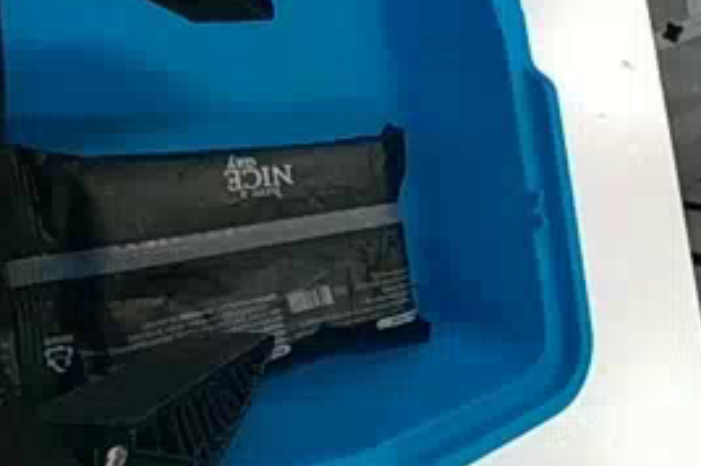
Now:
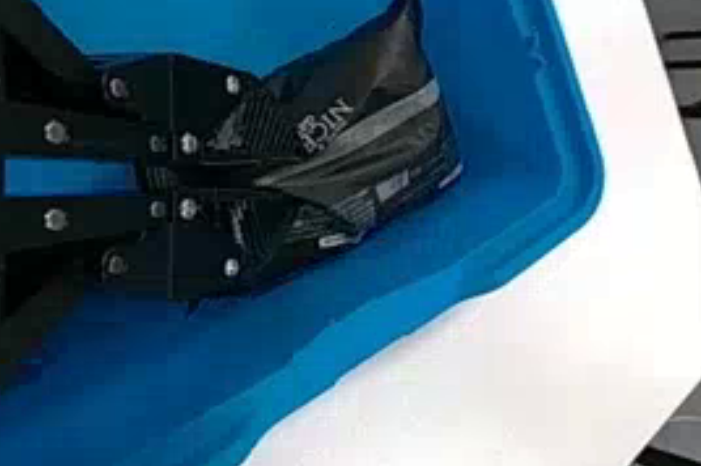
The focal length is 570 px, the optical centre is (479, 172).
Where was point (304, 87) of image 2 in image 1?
moved
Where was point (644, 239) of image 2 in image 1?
[635, 416]
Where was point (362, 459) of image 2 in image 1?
out of view
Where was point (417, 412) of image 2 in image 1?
out of view
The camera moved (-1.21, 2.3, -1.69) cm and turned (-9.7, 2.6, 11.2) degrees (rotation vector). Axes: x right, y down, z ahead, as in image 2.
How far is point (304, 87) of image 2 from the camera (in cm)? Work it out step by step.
Same point in image 1: it moved, so can't triangulate
Depth by eye ≈ 20.3 cm
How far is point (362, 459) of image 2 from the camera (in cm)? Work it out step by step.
Same point in image 1: out of view, so can't triangulate
Depth by eye ≈ 25.0 cm
